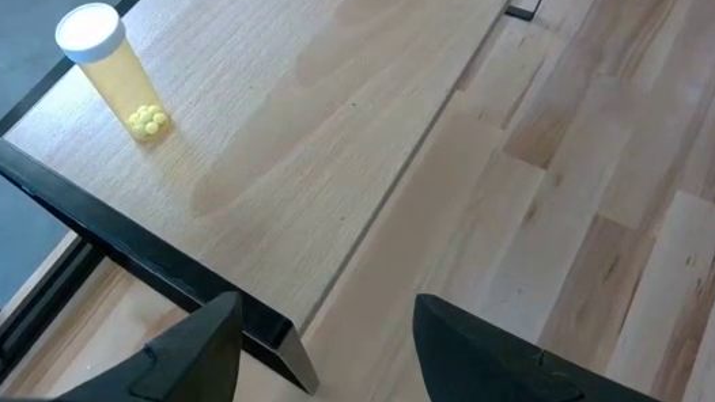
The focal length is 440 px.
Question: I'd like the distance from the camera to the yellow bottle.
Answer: The camera is 6.9 inches from the yellow bottle.

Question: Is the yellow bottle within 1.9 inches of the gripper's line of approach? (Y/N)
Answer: N

